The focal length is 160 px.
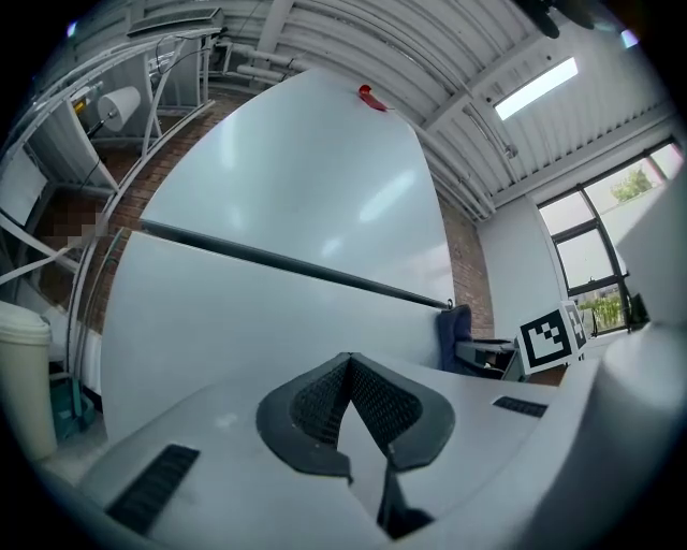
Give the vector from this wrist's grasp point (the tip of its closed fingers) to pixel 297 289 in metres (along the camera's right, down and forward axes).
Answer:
(-0.054, -0.039, 0.041)

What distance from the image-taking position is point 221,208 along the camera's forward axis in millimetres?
131

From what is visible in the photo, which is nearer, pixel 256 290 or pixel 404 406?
pixel 404 406

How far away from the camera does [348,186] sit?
226 mm

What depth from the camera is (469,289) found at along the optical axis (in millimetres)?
1668

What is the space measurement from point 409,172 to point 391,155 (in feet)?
0.211

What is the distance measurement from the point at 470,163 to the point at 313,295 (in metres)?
2.917

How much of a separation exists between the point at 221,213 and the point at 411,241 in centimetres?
27.3

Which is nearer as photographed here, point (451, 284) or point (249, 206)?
point (249, 206)

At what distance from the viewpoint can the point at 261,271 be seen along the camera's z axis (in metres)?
0.138

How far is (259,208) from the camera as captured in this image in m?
0.150

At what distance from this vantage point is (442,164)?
5.264 ft

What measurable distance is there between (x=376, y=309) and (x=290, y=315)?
10.0cm

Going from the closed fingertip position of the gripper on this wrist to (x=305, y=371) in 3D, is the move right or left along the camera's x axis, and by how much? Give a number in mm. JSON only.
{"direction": "left", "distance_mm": 46}

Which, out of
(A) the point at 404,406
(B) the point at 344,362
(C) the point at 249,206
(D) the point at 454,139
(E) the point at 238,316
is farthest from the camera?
(D) the point at 454,139

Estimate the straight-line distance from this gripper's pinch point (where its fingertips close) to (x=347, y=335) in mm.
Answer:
56

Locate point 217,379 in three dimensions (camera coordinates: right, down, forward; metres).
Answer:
(-0.106, 0.086, 0.098)

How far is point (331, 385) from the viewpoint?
0.083 meters

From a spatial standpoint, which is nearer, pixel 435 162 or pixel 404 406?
pixel 404 406

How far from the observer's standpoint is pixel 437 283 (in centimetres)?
28.2

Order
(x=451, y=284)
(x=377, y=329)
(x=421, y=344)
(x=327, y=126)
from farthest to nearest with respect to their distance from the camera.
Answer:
(x=451, y=284), (x=327, y=126), (x=421, y=344), (x=377, y=329)

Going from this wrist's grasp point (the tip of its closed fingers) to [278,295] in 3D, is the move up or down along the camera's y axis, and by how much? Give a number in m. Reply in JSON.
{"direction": "up", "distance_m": 0.033}

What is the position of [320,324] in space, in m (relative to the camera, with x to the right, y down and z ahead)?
(-0.025, 0.049, 0.153)

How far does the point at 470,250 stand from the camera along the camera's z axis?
199.3 cm

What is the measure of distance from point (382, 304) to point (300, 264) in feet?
0.360

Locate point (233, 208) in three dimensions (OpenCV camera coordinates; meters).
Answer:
(-0.113, -0.065, 0.137)

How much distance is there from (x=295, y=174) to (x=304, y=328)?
18.5 centimetres
